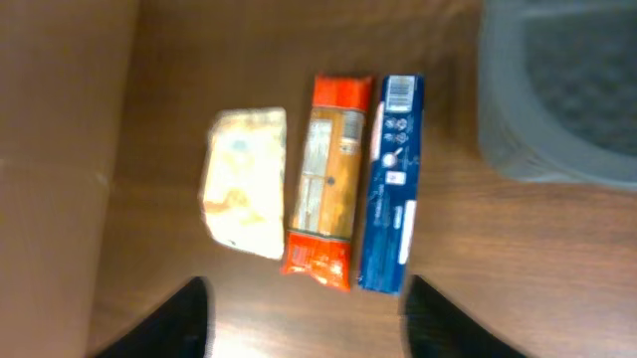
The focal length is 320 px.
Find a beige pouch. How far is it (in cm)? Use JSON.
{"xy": [244, 169], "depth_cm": 51.4}
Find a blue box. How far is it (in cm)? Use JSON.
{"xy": [396, 134], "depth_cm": 39.8}
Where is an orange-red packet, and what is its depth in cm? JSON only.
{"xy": [321, 225], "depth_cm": 44.7}
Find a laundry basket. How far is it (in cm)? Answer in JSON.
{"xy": [558, 89], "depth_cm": 40.2}
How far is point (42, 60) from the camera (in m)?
0.50
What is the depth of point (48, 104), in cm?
50.7
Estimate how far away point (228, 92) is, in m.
0.56
